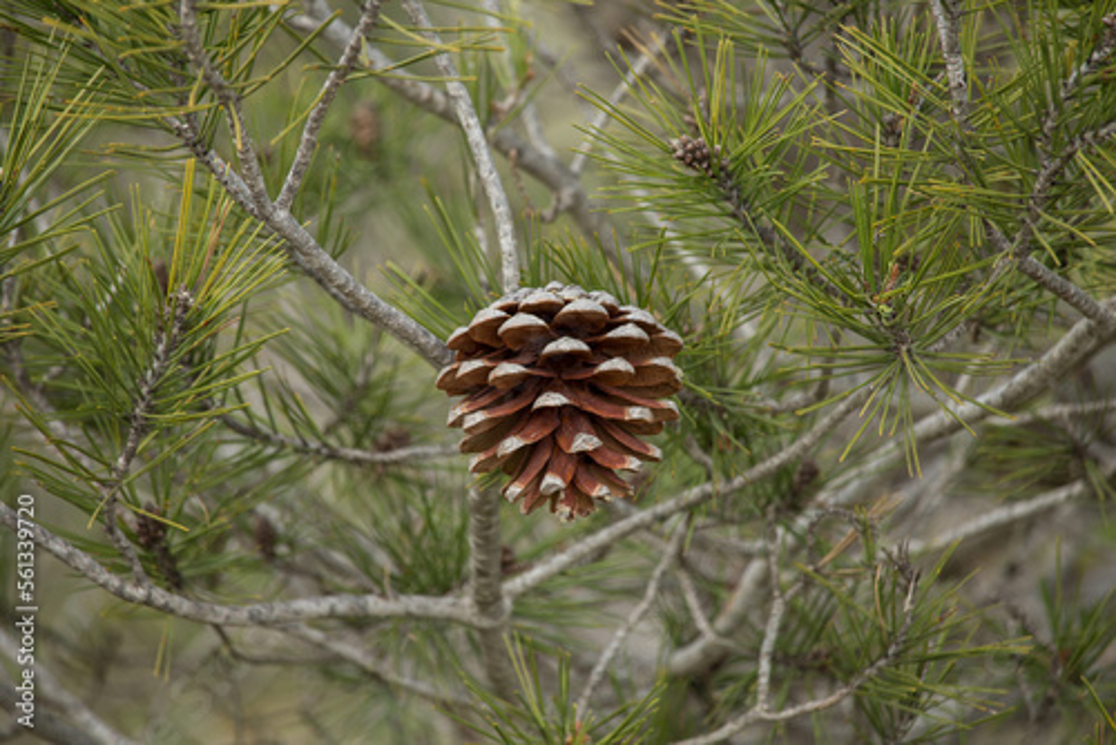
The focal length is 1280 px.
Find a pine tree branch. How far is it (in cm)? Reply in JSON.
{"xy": [684, 500], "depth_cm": 49.4}
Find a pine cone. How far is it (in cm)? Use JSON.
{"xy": [561, 393], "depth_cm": 37.7}
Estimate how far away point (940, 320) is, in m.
0.40
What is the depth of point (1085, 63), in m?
0.35
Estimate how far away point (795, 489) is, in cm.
53.6
